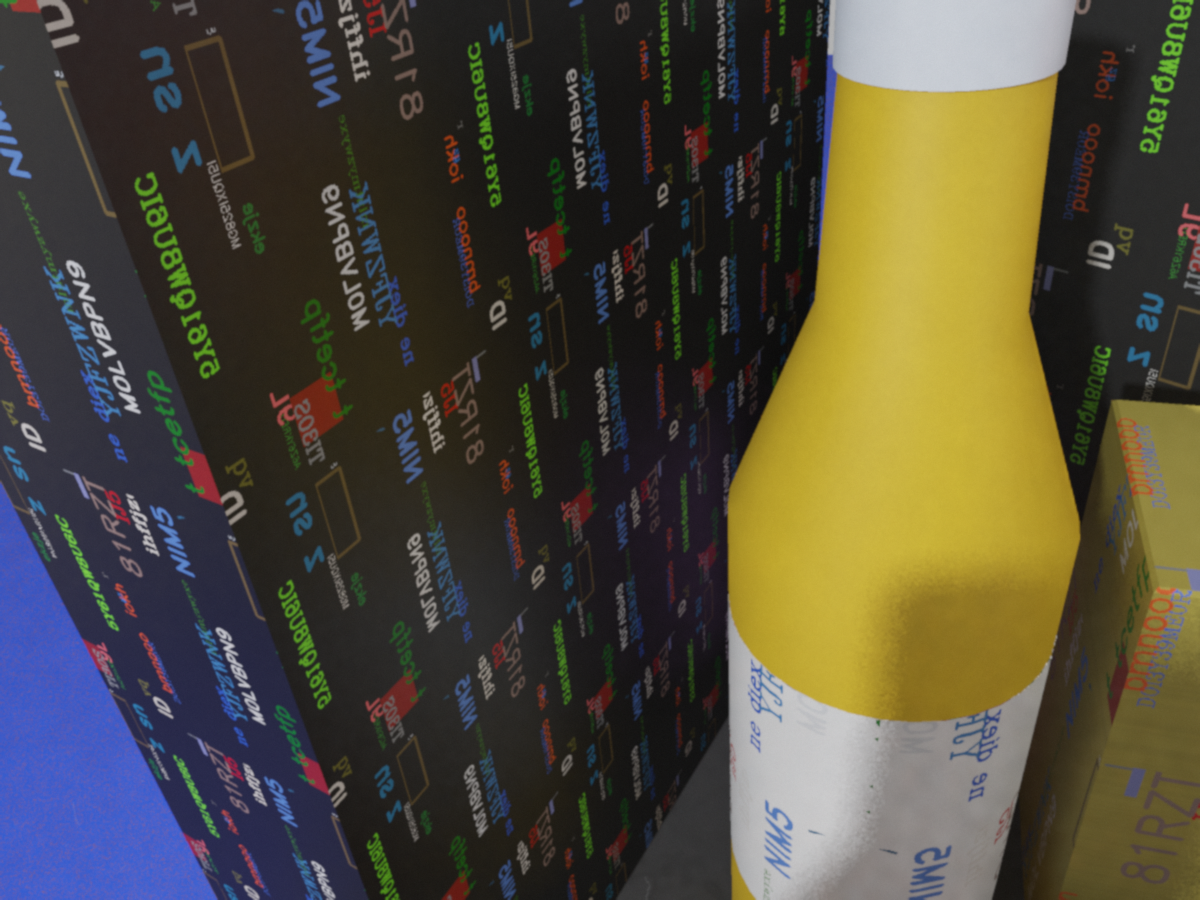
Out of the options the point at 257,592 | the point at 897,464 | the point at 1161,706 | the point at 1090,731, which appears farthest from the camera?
the point at 1090,731

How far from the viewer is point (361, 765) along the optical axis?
156 mm

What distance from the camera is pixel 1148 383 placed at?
248 millimetres

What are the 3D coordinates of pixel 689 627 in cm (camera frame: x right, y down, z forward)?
(2.4, 4.7, 26.7)

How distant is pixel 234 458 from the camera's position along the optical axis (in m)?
0.120

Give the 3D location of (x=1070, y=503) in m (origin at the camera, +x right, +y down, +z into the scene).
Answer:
(0.077, 0.009, 0.164)

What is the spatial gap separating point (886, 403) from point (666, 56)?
81mm

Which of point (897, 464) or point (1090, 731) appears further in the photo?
point (1090, 731)

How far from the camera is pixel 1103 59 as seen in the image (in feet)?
0.732

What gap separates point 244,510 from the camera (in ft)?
0.404

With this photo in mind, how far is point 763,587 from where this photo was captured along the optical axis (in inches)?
6.69

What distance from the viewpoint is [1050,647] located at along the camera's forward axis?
173mm

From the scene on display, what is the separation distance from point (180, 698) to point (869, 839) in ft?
0.411

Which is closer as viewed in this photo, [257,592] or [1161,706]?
[257,592]

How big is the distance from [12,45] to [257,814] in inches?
5.08

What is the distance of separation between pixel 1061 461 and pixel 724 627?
145mm

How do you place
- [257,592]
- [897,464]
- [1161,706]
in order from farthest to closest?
[1161,706] > [897,464] > [257,592]

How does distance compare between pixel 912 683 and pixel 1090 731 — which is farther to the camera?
pixel 1090 731

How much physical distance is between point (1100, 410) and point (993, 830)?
121mm

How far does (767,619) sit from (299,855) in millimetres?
91

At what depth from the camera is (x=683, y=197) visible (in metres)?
0.204

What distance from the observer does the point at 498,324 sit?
6.28 inches

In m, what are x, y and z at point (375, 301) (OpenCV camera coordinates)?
(-0.030, -0.020, 0.134)
